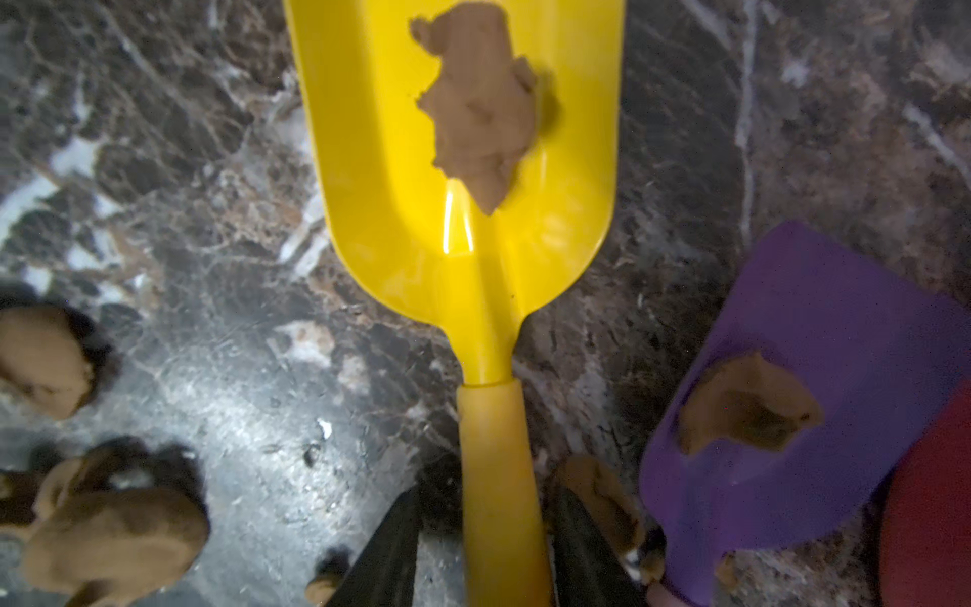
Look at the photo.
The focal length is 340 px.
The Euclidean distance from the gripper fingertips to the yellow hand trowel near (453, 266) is 6.2 cm.
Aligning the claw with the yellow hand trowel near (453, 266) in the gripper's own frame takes 0.8 cm to the left and 5.8 cm up.
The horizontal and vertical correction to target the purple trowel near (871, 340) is 10.2 cm to the right and 4.2 cm up.
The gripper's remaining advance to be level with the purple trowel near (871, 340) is 1.5 cm.
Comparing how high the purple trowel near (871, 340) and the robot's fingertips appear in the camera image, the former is higher.
